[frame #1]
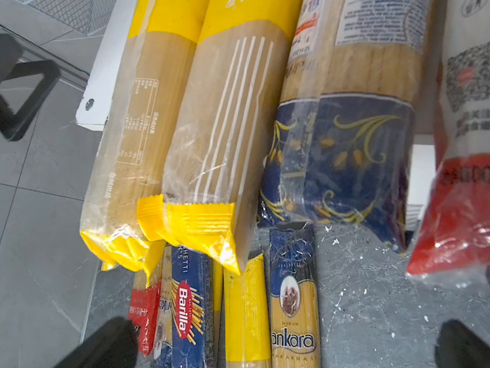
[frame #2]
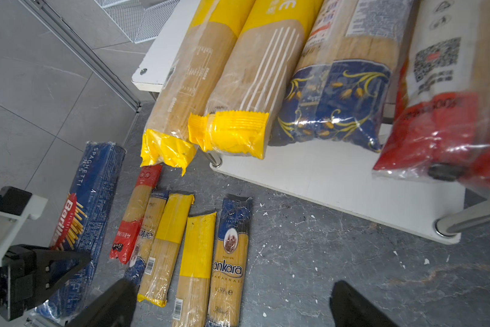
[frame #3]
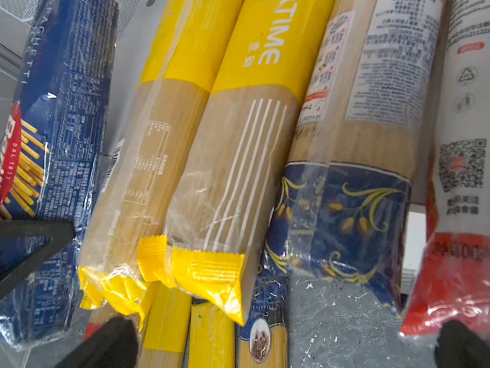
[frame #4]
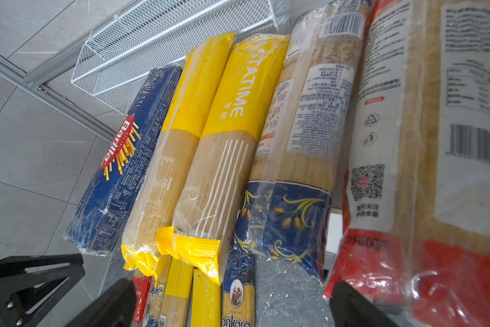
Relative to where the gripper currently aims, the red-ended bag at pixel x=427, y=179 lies 11.1 centimeters right and 3.2 centimeters up.
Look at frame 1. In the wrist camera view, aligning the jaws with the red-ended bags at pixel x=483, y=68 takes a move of 7.5 centimeters right and 6.2 centimeters up.
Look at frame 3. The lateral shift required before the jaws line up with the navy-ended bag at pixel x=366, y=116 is 4.4 centimeters right.
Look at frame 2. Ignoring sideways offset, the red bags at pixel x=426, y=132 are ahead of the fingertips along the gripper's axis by 5.4 centimeters.
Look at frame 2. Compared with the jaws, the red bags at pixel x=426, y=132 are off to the right.
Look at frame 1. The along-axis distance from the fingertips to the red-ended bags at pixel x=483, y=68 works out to 5.5 centimeters.
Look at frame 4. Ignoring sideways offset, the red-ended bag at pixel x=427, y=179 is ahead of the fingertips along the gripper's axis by 3.8 centimeters.
